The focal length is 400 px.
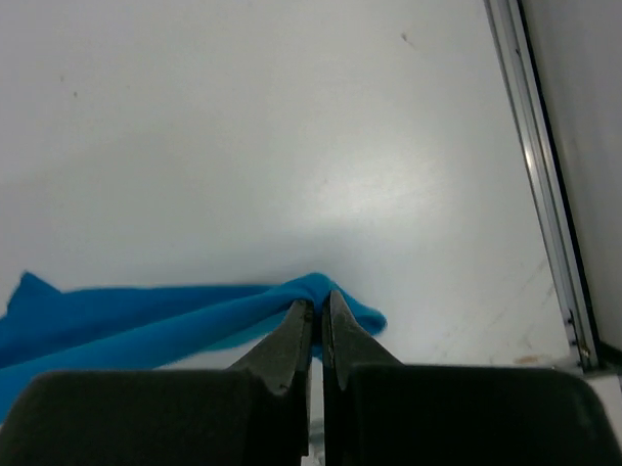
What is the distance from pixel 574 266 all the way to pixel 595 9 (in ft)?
0.978

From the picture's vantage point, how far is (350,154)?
0.509m

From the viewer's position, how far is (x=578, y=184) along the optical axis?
51.1cm

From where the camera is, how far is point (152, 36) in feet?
1.697

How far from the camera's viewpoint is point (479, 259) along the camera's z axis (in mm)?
506

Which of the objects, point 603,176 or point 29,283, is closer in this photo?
point 603,176

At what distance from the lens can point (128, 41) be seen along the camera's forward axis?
519 millimetres

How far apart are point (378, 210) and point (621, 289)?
31.3 centimetres

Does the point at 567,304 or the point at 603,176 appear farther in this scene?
the point at 567,304

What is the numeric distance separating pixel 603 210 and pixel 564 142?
9.9cm

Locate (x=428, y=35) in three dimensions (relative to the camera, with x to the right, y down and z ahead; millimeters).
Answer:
(148, -250, 503)

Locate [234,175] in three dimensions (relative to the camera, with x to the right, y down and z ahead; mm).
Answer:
(-97, -74, 516)

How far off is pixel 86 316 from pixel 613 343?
68.9 cm

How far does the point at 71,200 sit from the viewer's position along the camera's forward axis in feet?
1.733

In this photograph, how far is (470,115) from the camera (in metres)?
0.503

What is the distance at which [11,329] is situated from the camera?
50.9 cm
